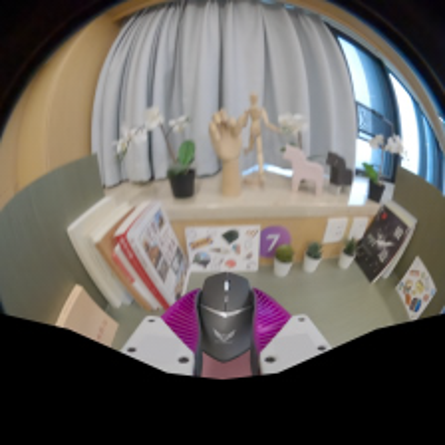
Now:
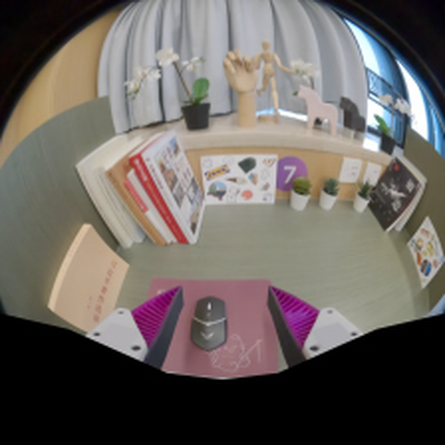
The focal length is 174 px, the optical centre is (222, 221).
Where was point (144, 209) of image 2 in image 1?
[130, 281]
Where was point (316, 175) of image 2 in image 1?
[300, 241]
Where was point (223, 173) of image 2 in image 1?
[207, 244]
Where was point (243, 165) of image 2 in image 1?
[227, 237]
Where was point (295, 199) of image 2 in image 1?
[277, 267]
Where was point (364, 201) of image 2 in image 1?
[349, 258]
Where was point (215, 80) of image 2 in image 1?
[202, 138]
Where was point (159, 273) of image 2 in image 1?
hidden
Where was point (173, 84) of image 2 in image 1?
[163, 140]
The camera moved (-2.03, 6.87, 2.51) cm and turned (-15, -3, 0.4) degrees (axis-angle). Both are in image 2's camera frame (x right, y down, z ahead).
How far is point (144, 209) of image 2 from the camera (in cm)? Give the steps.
In image 1: (130, 281)
Lens distortion: too large to triangulate
Depth by eye ≈ 35.2 cm
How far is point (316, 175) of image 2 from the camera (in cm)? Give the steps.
In image 1: (300, 241)
Lens distortion: too large to triangulate
Depth by eye ≈ 46.8 cm
